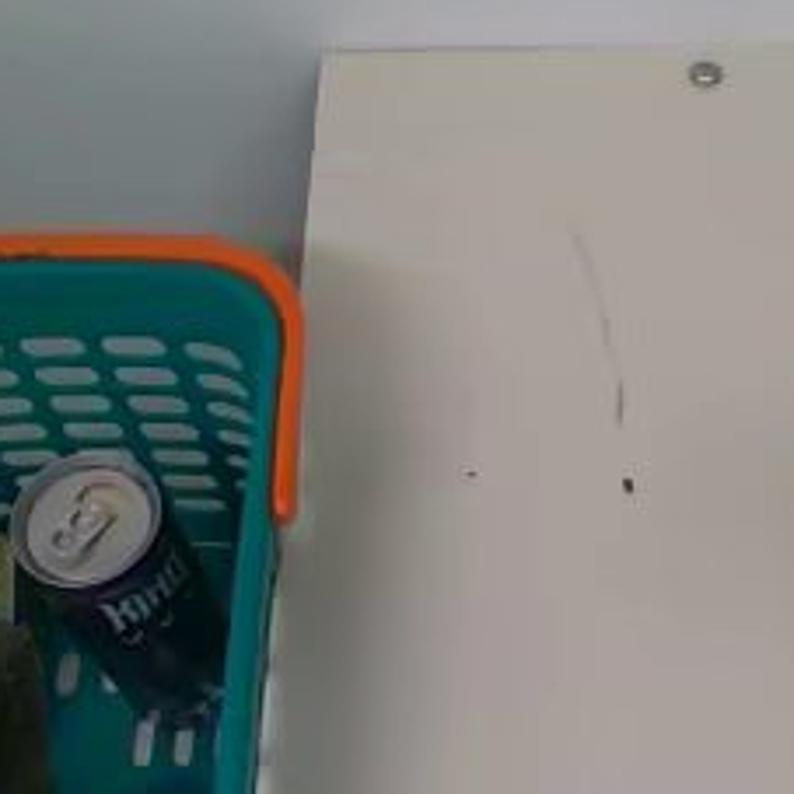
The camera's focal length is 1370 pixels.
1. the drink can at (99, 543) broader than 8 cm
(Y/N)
N
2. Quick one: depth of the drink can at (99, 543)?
Its depth is about 48.5 cm.
